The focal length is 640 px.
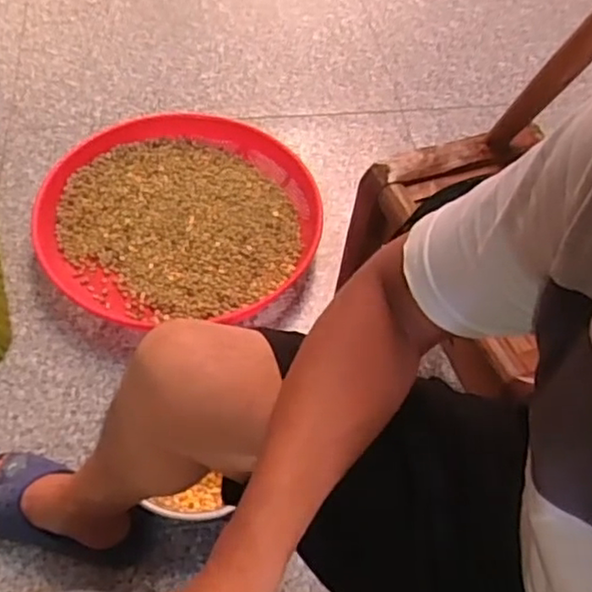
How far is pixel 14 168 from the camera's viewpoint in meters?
1.140

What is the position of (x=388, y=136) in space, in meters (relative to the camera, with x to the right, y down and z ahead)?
(0.179, -0.308, 1.243)

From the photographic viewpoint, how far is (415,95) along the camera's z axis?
1315 mm

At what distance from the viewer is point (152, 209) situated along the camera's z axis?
109.1cm

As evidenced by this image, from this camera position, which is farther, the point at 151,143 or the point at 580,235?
the point at 151,143

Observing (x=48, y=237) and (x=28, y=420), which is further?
(x=48, y=237)

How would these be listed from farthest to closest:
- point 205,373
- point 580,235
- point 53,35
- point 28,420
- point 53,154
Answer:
point 53,35 > point 53,154 > point 28,420 > point 205,373 > point 580,235

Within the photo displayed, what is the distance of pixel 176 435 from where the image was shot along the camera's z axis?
1.541ft

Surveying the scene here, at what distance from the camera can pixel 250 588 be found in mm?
340

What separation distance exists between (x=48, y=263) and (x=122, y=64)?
54.3 centimetres

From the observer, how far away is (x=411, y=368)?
0.437m

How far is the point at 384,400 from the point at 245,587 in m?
0.148

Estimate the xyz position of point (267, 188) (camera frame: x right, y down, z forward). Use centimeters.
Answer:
(-5.2, -19.0, 113.4)

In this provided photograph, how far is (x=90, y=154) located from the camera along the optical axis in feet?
3.652

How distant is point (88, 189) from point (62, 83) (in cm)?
31.6

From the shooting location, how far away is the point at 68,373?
3.010 feet

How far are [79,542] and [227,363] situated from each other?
43.4cm

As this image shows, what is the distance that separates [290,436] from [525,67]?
48.29 inches

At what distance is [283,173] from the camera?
1139 millimetres

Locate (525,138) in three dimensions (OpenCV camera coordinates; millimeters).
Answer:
(286, -197, 809)

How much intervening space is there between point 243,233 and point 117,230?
0.211 meters

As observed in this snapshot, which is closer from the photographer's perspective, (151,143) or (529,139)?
(529,139)

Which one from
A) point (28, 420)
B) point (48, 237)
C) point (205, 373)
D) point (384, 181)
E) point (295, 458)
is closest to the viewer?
point (295, 458)
